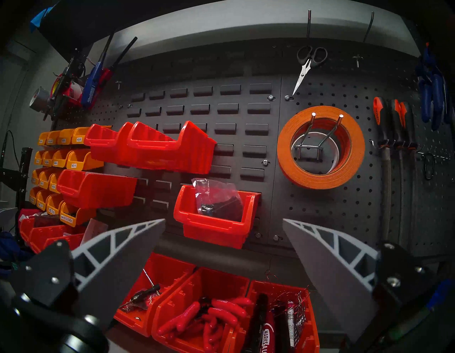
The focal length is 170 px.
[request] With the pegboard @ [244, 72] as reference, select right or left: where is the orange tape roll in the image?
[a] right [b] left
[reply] a
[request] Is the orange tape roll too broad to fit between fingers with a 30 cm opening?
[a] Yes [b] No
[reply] b
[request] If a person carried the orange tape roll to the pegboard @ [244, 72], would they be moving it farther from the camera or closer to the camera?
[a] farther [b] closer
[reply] a
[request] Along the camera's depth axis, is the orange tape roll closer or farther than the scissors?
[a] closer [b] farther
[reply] a
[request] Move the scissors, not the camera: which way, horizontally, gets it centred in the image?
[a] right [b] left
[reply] b
